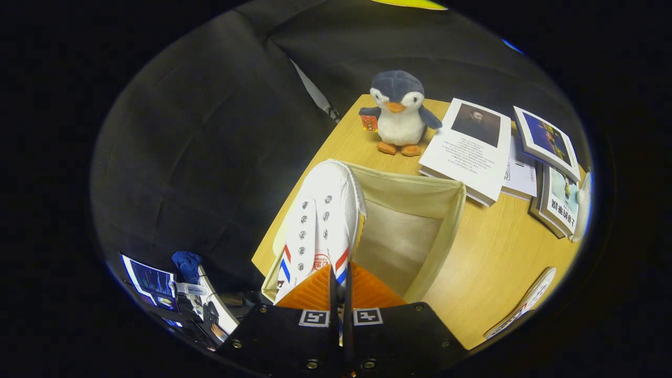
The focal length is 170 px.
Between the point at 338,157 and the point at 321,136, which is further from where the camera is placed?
the point at 321,136

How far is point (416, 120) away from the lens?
0.978ft

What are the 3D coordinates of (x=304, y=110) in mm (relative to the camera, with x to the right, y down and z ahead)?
(-207, -540, 829)

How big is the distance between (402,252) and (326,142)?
1.478 ft

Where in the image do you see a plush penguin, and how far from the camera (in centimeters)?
(399,113), 27.7 centimeters

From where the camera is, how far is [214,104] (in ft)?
1.523

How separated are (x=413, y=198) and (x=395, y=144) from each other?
0.652ft

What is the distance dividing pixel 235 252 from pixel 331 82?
3.922ft

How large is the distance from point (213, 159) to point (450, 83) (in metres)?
0.979

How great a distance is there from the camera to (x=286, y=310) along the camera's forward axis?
0.211 feet

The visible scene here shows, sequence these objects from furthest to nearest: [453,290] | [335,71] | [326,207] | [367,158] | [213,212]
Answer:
1. [213,212]
2. [335,71]
3. [367,158]
4. [453,290]
5. [326,207]

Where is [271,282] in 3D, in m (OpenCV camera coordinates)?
(-0.110, 0.155, 0.221)

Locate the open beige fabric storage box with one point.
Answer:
(446, 231)

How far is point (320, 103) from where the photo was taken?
0.881 metres

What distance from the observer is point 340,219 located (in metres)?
0.135

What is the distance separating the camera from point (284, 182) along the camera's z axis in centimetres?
94.8

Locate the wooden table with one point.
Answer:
[488,273]

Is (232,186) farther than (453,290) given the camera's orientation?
Yes

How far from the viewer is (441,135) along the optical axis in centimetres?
29.7

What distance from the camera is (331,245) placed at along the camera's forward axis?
13.1 centimetres
